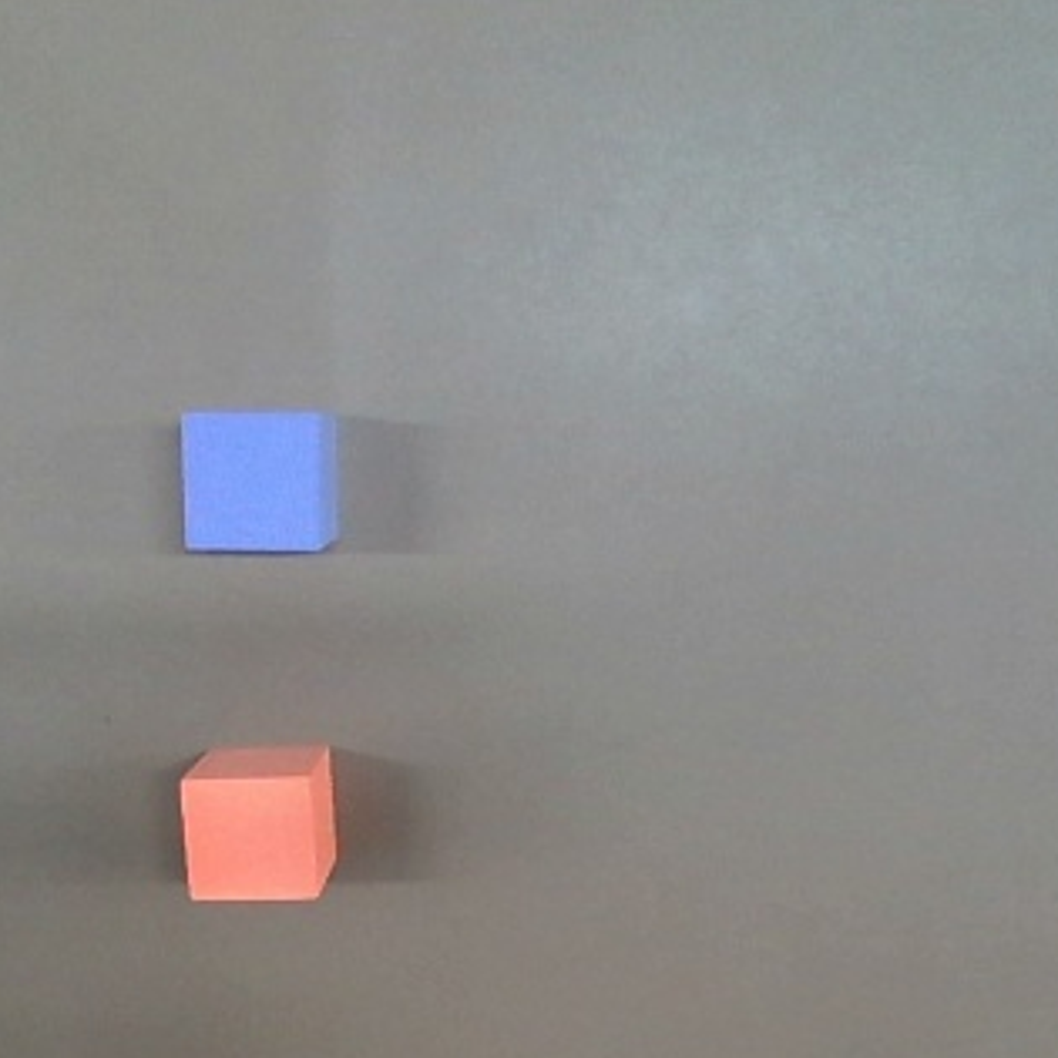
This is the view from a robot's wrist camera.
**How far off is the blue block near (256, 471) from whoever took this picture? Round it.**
That's 57 centimeters.

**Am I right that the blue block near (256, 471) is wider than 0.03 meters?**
Yes.

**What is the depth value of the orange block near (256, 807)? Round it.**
Its depth is about 60 centimeters.

